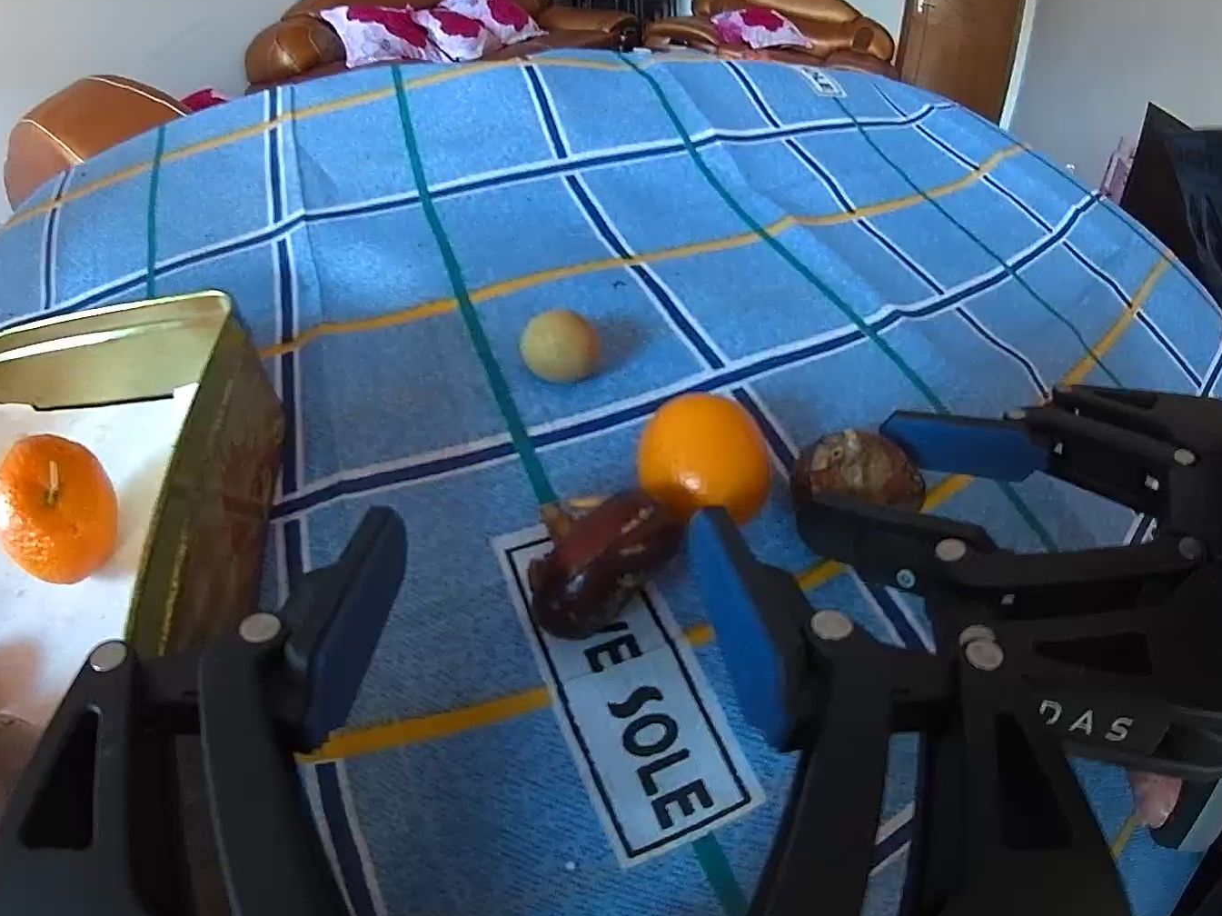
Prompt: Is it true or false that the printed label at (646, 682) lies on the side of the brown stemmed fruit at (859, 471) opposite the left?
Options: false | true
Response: false

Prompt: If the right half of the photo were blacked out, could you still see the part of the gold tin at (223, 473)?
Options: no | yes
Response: yes

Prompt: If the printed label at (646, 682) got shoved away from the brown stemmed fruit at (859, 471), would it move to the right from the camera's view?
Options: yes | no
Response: no

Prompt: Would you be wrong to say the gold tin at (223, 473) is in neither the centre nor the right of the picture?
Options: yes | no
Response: no

